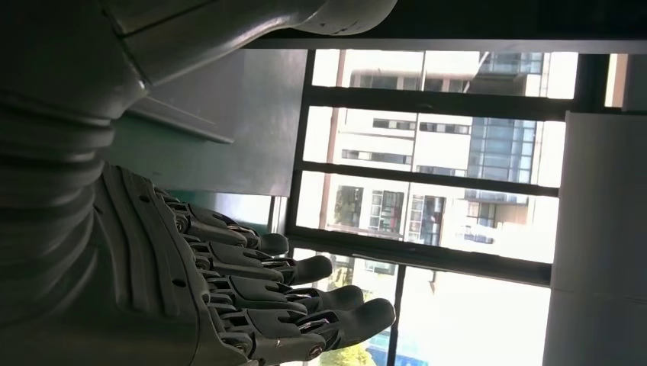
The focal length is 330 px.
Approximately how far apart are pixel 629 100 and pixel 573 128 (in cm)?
32.7

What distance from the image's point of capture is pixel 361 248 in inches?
84.74

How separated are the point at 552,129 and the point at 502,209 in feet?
1.820

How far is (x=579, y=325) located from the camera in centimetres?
177.1

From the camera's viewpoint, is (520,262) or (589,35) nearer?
(589,35)

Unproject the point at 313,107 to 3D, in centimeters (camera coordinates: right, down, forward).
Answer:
(-5.7, -56.0, 231.0)

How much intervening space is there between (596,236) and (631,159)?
448 millimetres

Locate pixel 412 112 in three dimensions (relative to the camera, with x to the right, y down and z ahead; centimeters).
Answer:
(58.9, -49.2, 214.7)

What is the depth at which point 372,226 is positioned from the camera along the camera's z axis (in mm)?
2197

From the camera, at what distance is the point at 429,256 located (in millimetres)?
2049

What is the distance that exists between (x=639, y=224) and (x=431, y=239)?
1054 mm

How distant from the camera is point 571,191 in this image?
179.8cm

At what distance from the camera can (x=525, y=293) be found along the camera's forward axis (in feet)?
6.375

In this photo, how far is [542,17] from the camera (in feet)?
1.275

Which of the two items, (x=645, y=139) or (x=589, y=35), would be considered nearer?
(x=589, y=35)

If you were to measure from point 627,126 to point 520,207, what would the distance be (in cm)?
66.8

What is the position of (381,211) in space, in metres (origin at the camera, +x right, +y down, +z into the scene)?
(0.396, 0.159, 2.188)

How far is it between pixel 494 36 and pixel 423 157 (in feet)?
5.880

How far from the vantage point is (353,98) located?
221.1cm

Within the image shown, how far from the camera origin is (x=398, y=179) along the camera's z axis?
216.2 cm

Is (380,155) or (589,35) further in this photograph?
(380,155)
